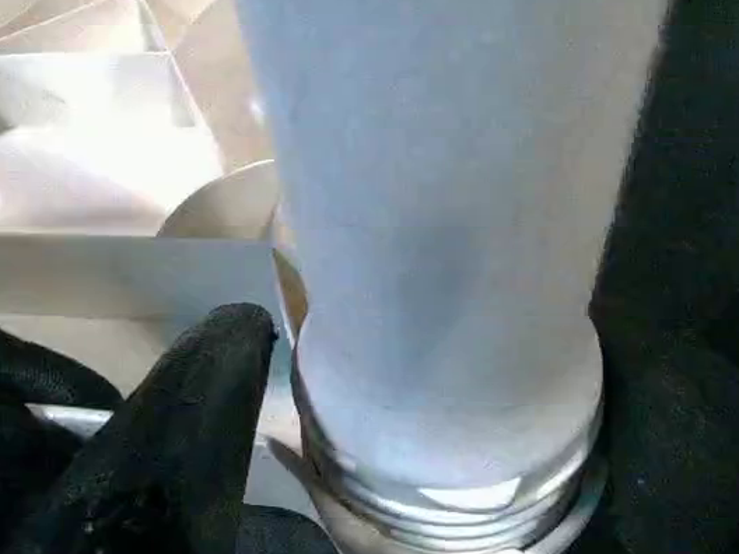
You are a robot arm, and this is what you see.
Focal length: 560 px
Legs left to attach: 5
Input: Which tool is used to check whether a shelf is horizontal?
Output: a spirit level
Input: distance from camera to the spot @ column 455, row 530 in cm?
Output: 8.1 centimetres.
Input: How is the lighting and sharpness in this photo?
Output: soft and blurry, overexposed at upper left
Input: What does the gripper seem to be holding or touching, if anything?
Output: a large pale cylinder
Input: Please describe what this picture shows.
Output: A large whitish cylinder with shiny rings at its lower end fills the middle of a close-up view, with black finger-like parts at the lower left and pale panels or box-like shapes behind.
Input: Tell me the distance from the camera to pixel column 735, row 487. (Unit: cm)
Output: 6.4 centimetres.
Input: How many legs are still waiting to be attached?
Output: 5 legs
